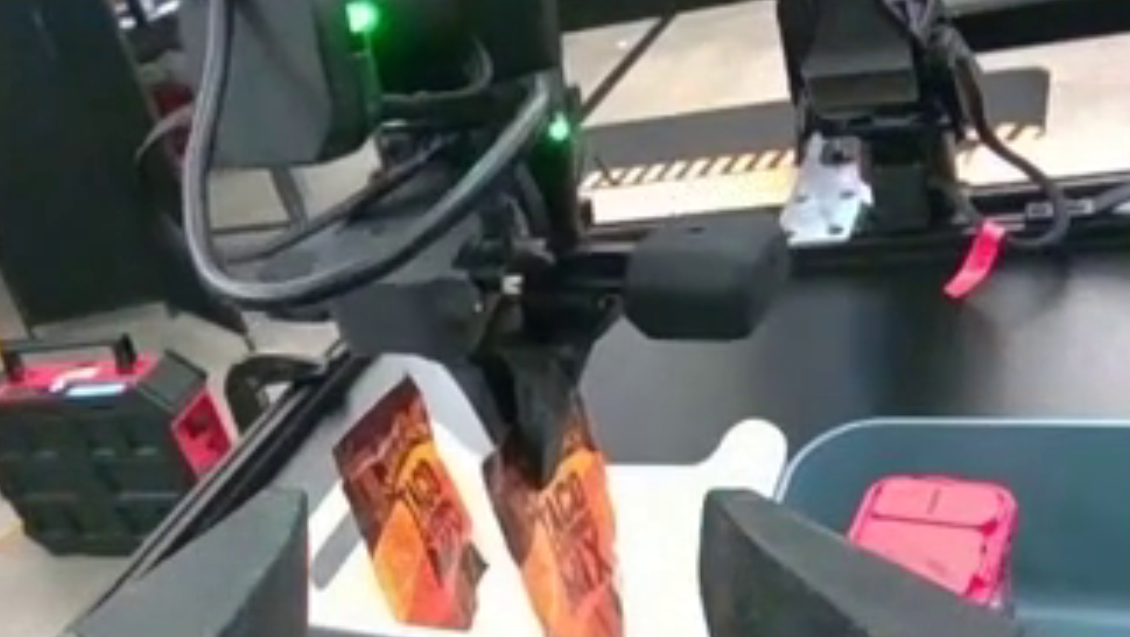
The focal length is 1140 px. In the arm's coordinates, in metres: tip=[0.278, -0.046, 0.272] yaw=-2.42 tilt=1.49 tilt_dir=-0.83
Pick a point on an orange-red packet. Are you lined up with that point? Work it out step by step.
Orange-red packet: pixel (400, 484)
Spot straight below the gripper: below the image
Error right in the image: about -0.062 m
Error up in the image: about 0.323 m
Image right, in the arm's axes = (cos(yaw), sin(yaw)) = (cos(-2.42), sin(-2.42)) = (-0.751, -0.661)
Image up, in the arm's axes = (-sin(yaw), cos(yaw)) = (0.661, -0.751)
Move = error right * image right + error up * image up = -0.062 * (-0.751, -0.661) + 0.323 * (0.661, -0.751) = (0.260, -0.202) m
Target = tip + move = (0.278, -0.046) + (0.260, -0.202) = (0.538, -0.248) m
Length of the move = sqrt(0.260^2 + (-0.202)^2) = 0.329 m
Lined up (within 0.02 m)? 0.329 >= 0.02, so no
